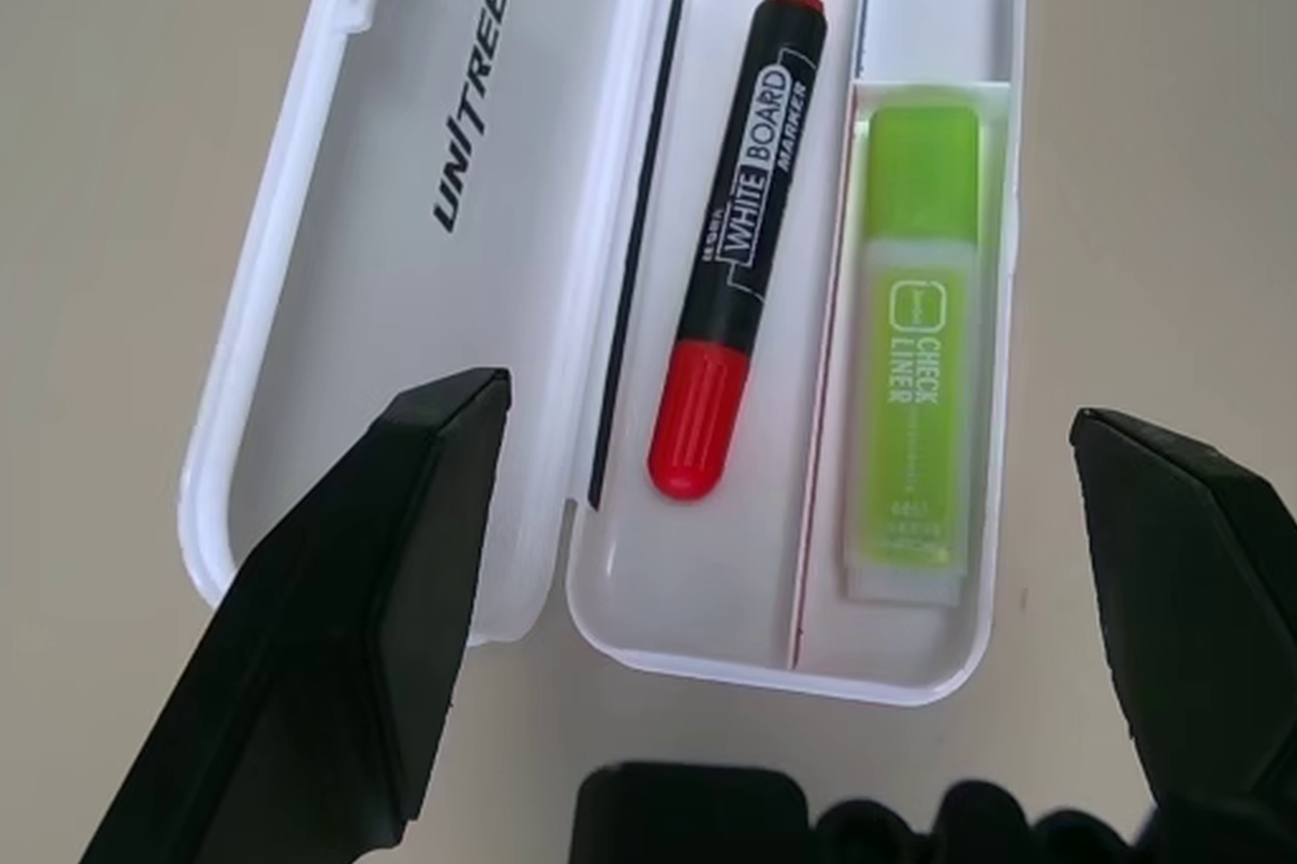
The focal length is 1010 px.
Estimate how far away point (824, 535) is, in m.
0.21
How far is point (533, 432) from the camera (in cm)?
21.1
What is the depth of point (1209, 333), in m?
0.21
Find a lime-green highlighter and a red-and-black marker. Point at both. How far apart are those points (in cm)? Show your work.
Lime-green highlighter: at (913, 421), depth: about 20.9 cm
Red-and-black marker: at (705, 386), depth: about 21.7 cm
Gap in the image plane: about 4.4 cm
Depth gap = 21.7 - 20.9 = 0.8 cm
Total distance = sqrt(gap in the image plane^2 + depth gap^2) = sqrt(4.4^2 + 0.8^2) = 4.5 cm
